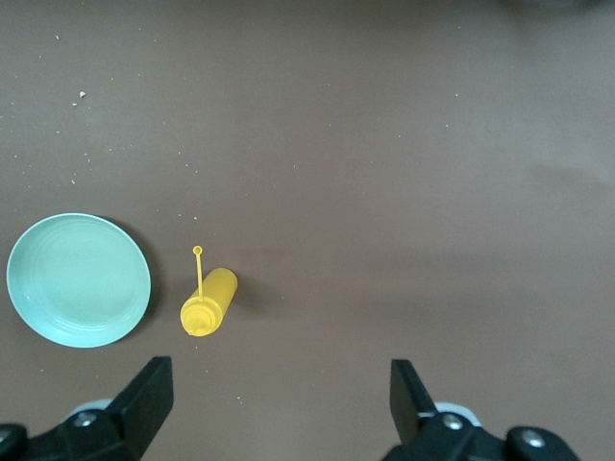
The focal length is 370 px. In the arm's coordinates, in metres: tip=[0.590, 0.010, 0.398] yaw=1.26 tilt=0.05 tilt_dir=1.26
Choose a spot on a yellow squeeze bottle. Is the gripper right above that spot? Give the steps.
Yellow squeeze bottle: pixel (204, 311)
Going straight down, the gripper lands at: (288, 241)
Error right in the picture: about -0.095 m
Error up in the picture: about -0.056 m
Picture right, in the arm's axes = (cos(yaw), sin(yaw)) = (cos(1.26), sin(1.26)) = (0.306, 0.952)
Picture up, in the arm's axes = (-sin(yaw), cos(yaw)) = (-0.952, 0.306)
Move = error right * picture right + error up * picture up = -0.095 * (0.306, 0.952) + (-0.056) * (-0.952, 0.306) = (0.024, -0.108) m
Goal = tip + move = (0.590, 0.010) + (0.024, -0.108) = (0.614, -0.098) m
Length of the move = sqrt(0.024^2 + (-0.108)^2) = 0.111 m
Lined up (within 0.02 m)? 0.111 >= 0.02, so no
